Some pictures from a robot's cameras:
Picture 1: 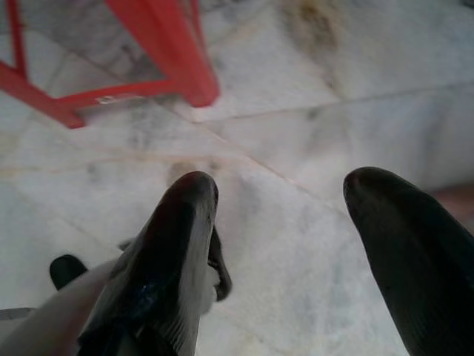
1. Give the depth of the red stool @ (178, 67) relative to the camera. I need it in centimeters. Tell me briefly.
Approximately 41.3 cm.
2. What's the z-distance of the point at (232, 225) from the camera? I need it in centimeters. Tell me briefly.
Estimated at 61.8 cm.
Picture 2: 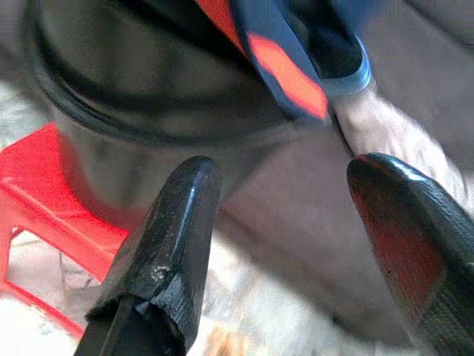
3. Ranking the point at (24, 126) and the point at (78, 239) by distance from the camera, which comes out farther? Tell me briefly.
The point at (24, 126) is the farther one.
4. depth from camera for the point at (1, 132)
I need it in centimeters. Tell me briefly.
Looks like 81.9 cm.
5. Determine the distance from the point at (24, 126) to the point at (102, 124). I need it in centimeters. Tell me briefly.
Around 84.6 cm, point to point.
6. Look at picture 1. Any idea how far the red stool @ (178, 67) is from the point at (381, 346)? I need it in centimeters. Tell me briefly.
It's about 64.6 cm.
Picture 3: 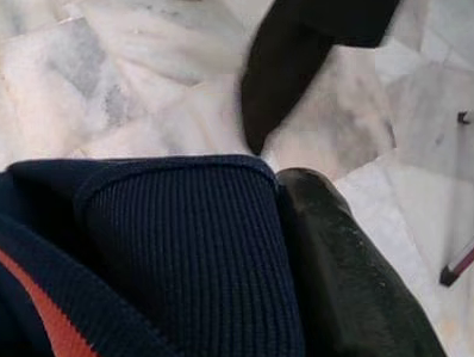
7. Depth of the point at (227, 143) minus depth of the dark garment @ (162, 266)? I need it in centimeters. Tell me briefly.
85.0 cm more distance.
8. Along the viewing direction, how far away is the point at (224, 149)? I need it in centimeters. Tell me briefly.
It's roughly 90.8 cm from the lens.
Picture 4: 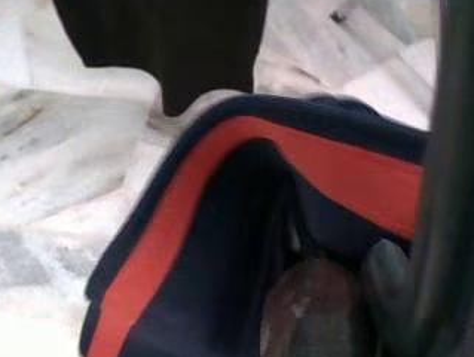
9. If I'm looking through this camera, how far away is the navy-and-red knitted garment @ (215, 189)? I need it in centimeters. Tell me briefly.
Roughly 12.4 cm from the viewpoint.
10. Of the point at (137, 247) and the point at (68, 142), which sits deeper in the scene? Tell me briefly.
That would be the point at (68, 142).
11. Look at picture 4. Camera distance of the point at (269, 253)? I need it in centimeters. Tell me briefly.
That's 13.0 cm.
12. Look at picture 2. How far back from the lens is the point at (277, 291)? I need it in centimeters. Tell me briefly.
It's 92.4 cm away.
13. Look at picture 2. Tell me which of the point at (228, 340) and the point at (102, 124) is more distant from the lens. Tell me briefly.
The point at (228, 340) is more distant.
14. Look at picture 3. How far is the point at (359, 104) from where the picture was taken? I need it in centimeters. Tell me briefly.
Depth: 105.3 cm.
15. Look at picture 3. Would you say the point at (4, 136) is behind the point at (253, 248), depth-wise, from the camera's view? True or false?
True.
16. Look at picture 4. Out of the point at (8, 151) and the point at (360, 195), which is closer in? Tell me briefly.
The point at (360, 195) is closest.
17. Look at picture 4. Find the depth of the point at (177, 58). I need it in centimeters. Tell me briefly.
Its depth is about 93.0 cm.
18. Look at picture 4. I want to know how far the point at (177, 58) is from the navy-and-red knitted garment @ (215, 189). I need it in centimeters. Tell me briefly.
It comes to 82.9 cm.
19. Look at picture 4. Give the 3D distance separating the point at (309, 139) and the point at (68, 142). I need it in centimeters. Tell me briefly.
Straight line: 102.3 cm.
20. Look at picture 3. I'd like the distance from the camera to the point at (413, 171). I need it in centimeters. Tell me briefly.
It's about 102.6 cm away.
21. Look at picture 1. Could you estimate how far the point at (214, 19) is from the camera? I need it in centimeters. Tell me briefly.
Close to 61.9 cm.
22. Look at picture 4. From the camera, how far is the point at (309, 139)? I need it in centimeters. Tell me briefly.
It's roughly 10.2 cm from the lens.
